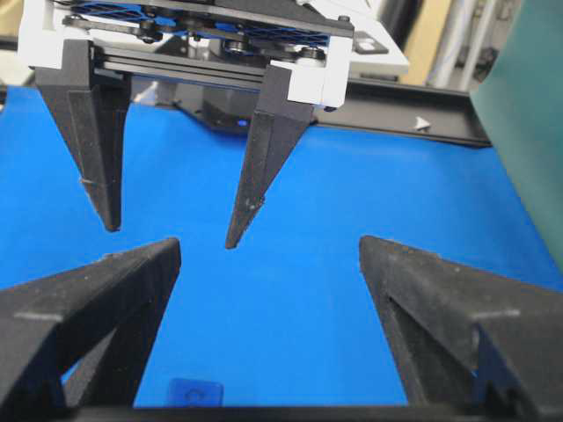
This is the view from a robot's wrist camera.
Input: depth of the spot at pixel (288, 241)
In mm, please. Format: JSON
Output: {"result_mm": 591}
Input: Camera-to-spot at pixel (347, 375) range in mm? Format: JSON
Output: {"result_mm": 472}
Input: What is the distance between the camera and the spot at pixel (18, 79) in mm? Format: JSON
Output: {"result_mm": 777}
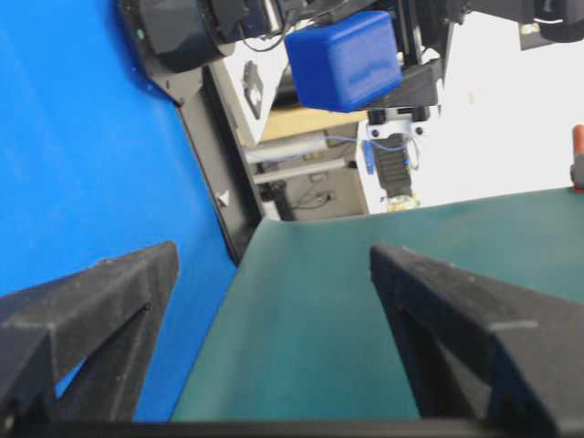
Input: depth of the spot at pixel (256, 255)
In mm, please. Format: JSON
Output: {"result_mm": 869}
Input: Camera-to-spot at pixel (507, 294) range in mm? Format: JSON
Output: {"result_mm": 110}
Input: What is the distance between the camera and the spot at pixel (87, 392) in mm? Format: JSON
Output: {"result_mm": 121}
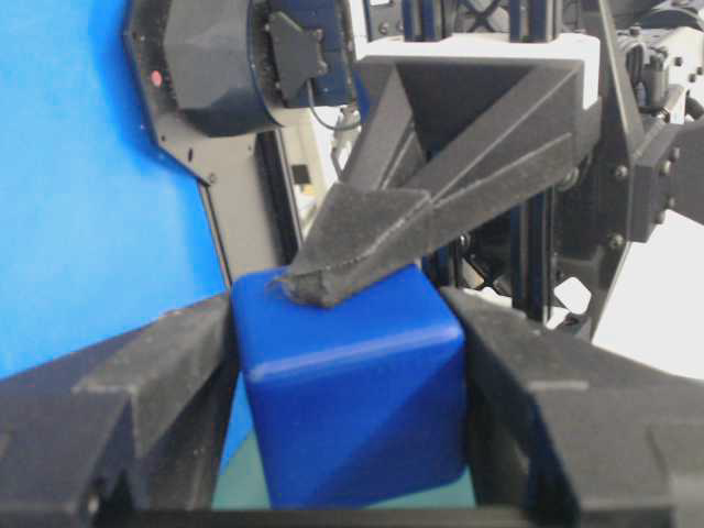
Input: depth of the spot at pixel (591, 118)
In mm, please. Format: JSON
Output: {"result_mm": 190}
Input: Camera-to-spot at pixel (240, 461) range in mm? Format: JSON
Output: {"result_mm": 660}
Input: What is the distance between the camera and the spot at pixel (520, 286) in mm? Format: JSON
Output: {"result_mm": 216}
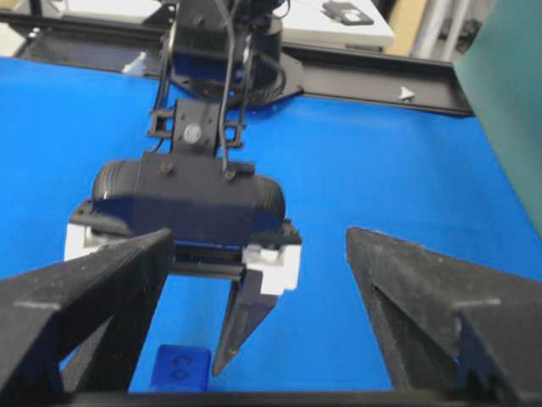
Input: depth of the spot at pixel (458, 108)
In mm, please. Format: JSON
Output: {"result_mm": 776}
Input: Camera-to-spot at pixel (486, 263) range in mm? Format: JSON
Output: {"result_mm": 560}
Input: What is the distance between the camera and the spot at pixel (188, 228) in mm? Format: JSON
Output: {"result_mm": 254}
